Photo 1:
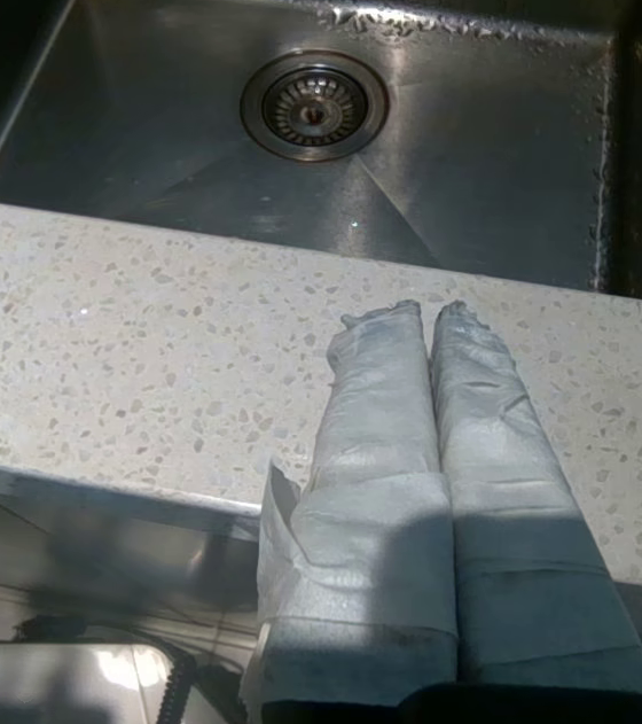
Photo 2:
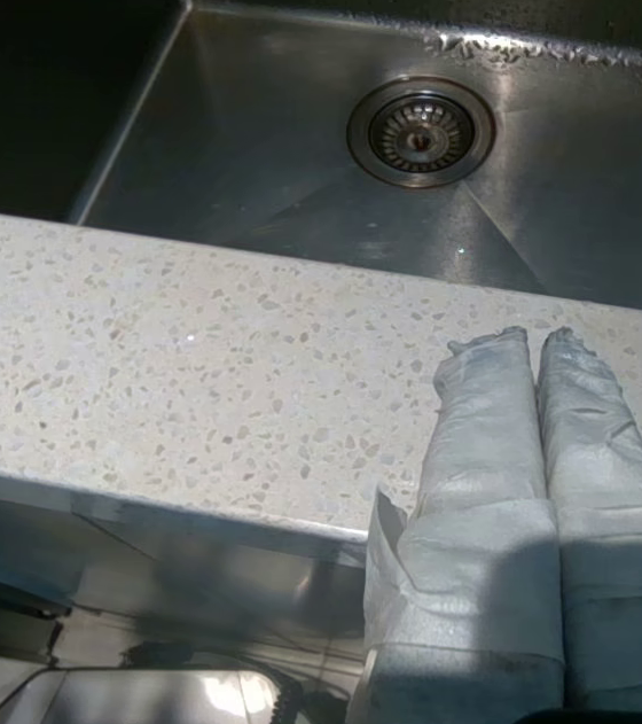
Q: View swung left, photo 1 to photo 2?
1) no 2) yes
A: 2
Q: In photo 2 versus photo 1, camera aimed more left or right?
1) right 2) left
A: 2
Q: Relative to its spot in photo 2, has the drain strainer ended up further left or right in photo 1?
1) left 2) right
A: 1
